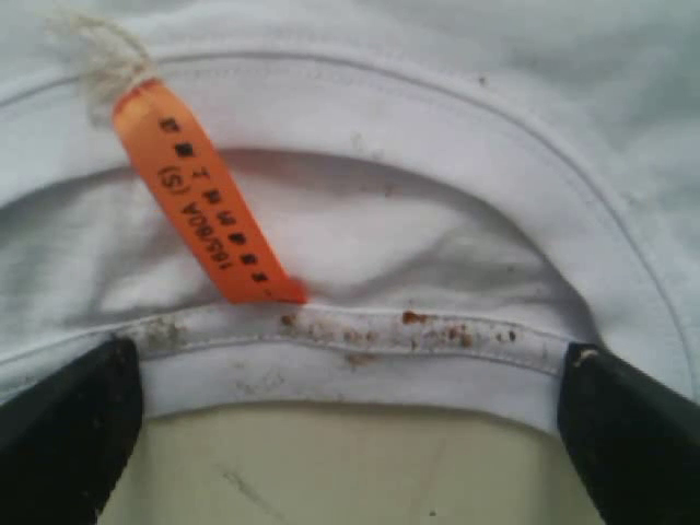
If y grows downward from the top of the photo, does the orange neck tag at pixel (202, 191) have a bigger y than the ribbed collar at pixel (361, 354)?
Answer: no
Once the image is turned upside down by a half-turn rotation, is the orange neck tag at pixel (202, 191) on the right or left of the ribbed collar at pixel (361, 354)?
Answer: right
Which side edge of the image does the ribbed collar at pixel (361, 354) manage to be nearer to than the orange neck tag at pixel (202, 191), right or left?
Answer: right
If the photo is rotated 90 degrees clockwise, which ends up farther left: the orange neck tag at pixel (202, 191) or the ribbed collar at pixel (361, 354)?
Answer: the ribbed collar
